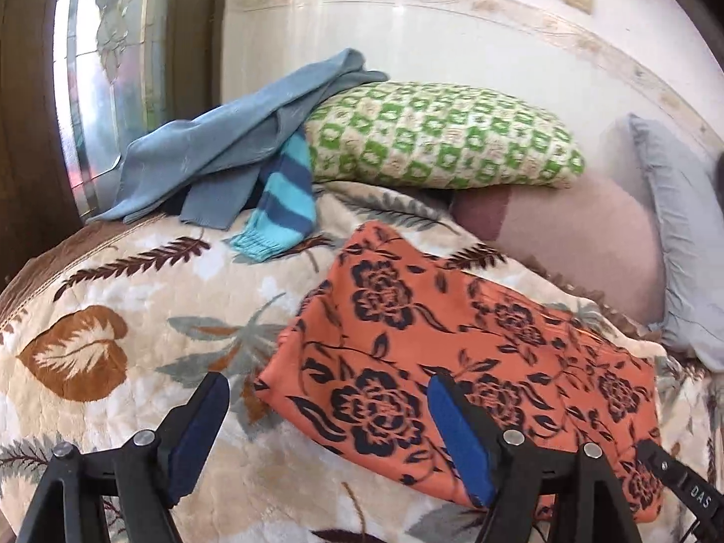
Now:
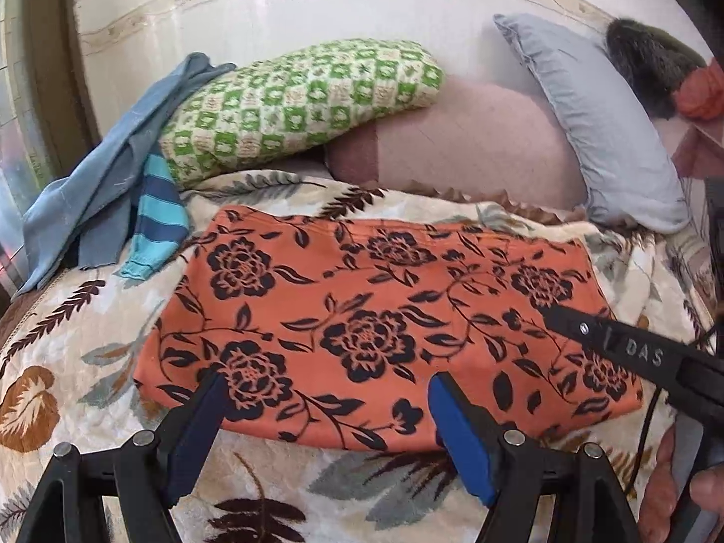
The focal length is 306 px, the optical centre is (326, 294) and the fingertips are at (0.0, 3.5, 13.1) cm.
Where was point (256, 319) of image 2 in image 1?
[394, 353]
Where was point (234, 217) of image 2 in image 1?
[382, 237]
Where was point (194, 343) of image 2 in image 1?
[333, 359]
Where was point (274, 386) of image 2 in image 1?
[408, 428]
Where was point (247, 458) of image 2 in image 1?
[355, 490]
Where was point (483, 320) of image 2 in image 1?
[575, 413]
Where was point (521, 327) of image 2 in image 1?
[597, 427]
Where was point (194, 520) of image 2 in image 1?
out of view
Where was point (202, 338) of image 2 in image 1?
[339, 355]
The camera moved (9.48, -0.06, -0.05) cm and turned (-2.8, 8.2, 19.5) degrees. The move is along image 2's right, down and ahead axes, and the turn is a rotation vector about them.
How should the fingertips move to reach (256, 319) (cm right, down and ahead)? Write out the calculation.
In image 1: (394, 353)
Lens distortion: small
With the camera's turn undone = (394, 353) rotated by (2.8, -8.2, -19.5) degrees = (362, 319)
Parallax in x = 362 − 256 = 106 px
Pixels from centre = 362 − 326 = 36 px
Depth = (focal length × move right − pixels from centre × move ahead) ÷ parallax = (306 × 9.48 − 36 × (-0.05)) ÷ 106 = (2900.88 − (-1.8)) ÷ 106 = 2902.68 ÷ 106 = 27.4 cm
Right of the camera = (x − centre x) × depth ÷ focal length = (256 − 326) × 27.4 ÷ 306 = -6.3 cm
Down from the camera = (y − centre y) × depth ÷ focal length = (319 − 294) × 27.4 ÷ 306 = 2.2 cm
From the fingertips = (right, down, depth) − fingertips = (-6.3, 2.2, 27.4) − (0.0, 3.5, 13.1) = (-6.3, -1.3, 14.3) cm
Would the fingertips close on that exact spot? no
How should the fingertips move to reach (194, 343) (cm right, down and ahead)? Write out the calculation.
In image 1: (333, 359)
Lens distortion: too large to triangulate
Estimated depth ≈ 23.2 cm
Right of the camera ≈ -10.8 cm
Down from the camera ≈ 4.0 cm
From the fingertips = (right, down, depth) − fingertips = (-10.8, 4.0, 23.2) − (0.0, 3.5, 13.1) = (-10.8, 0.5, 10.1) cm
Would the fingertips close on that exact spot? no
